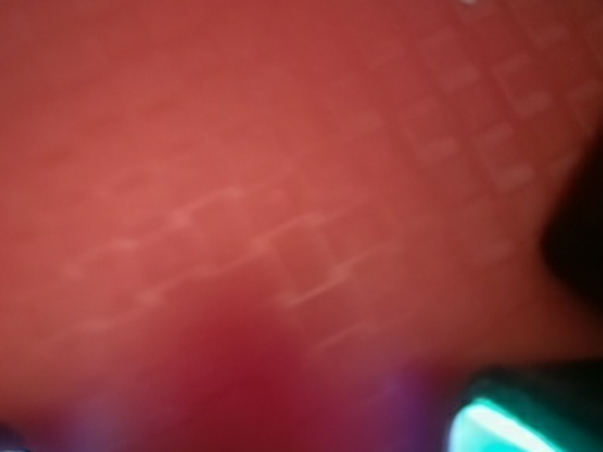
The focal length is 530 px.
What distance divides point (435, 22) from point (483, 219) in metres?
0.034

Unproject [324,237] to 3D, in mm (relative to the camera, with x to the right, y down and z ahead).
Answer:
(3, 2, 79)

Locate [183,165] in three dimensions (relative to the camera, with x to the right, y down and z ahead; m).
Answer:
(-0.018, -0.009, 0.079)

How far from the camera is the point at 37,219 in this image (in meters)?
0.072

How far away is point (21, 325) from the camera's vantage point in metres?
0.069

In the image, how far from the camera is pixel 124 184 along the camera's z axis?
7.6 cm

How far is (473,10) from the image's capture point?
0.301 ft

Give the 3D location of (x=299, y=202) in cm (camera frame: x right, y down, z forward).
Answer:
(0.0, -0.4, 8.1)

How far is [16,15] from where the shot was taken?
7.9 centimetres

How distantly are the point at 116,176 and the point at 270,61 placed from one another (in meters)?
0.031

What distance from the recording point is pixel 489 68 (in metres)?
0.090

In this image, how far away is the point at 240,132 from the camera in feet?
0.272

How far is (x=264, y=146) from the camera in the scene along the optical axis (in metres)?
0.083

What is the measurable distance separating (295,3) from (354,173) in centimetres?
3.0

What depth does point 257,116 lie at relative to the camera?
84 millimetres

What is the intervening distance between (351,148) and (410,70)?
0.055 ft

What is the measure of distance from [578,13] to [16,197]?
9.7cm
